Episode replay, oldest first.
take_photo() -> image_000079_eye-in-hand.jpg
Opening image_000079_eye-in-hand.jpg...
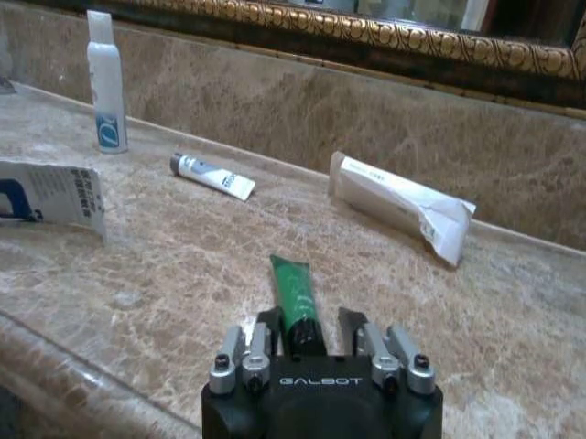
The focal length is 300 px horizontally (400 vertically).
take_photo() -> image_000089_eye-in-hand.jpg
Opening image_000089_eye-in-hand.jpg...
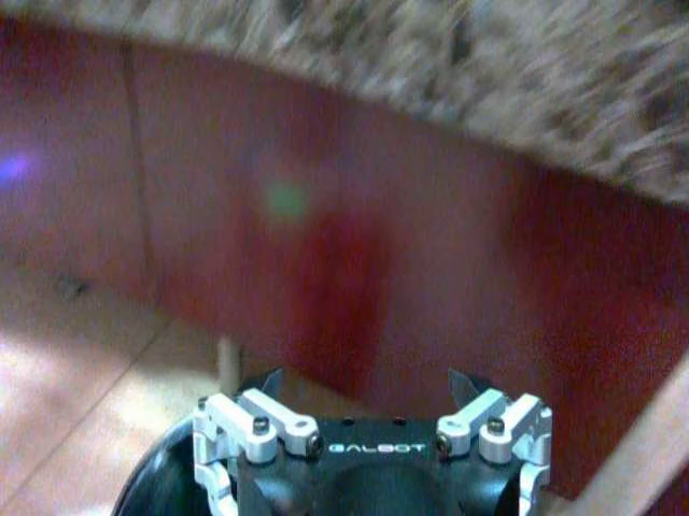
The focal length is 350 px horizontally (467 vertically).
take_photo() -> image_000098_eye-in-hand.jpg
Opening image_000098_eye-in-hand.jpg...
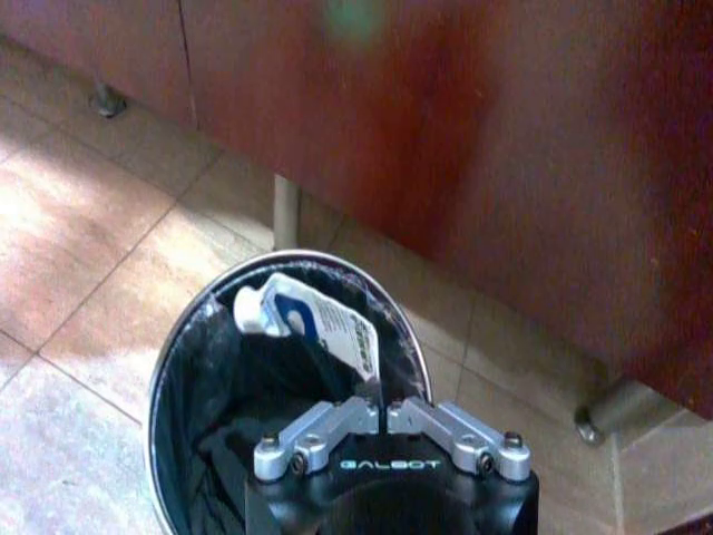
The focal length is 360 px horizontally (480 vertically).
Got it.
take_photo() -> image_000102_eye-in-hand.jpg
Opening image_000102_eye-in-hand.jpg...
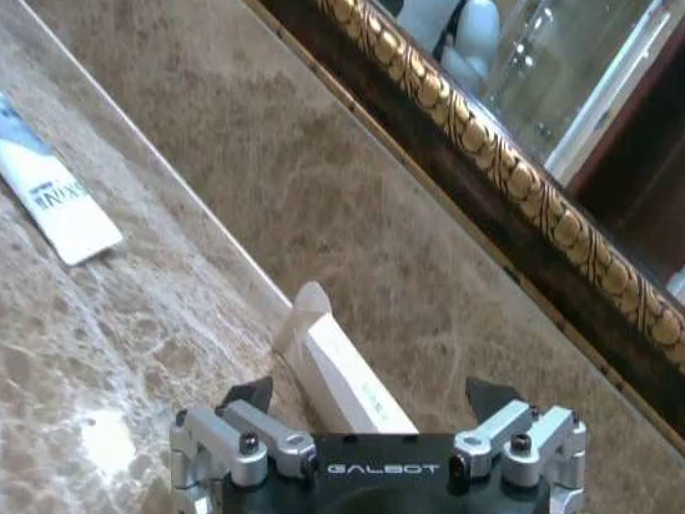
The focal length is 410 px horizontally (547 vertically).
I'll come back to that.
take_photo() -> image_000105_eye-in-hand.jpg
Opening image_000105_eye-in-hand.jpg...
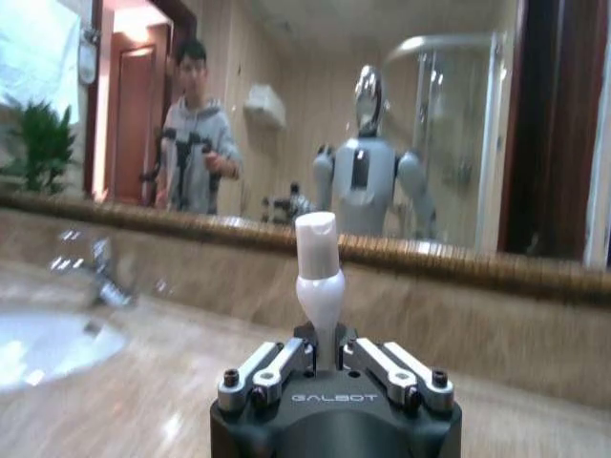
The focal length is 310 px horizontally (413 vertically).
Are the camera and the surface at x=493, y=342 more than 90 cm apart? no
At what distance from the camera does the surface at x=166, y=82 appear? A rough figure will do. 239 cm
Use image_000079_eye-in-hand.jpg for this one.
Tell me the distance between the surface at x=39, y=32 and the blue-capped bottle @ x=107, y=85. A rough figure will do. 37 cm
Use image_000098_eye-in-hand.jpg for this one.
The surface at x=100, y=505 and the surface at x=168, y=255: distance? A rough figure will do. 33 cm
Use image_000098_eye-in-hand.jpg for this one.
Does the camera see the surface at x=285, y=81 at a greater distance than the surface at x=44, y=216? no
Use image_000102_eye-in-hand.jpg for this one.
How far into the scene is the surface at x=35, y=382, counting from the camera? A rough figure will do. 16 cm
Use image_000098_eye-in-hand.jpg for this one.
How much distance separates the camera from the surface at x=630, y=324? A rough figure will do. 44 cm
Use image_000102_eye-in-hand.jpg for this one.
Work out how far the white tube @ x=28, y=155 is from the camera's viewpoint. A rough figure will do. 21 cm
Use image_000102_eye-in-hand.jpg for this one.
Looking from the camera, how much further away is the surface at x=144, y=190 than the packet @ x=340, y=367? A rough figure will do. 7 cm
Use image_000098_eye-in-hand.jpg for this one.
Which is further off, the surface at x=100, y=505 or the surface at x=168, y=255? the surface at x=168, y=255
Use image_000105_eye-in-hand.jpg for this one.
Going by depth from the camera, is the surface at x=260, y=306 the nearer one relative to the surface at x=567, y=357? no
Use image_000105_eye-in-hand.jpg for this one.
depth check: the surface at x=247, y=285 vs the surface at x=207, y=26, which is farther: the surface at x=207, y=26
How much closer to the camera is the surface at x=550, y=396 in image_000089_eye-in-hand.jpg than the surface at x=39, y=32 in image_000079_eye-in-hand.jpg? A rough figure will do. 17 cm
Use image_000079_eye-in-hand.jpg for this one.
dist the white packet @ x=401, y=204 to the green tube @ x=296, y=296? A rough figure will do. 19 cm
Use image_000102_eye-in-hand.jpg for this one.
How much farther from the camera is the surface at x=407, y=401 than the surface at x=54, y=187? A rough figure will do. 11 cm
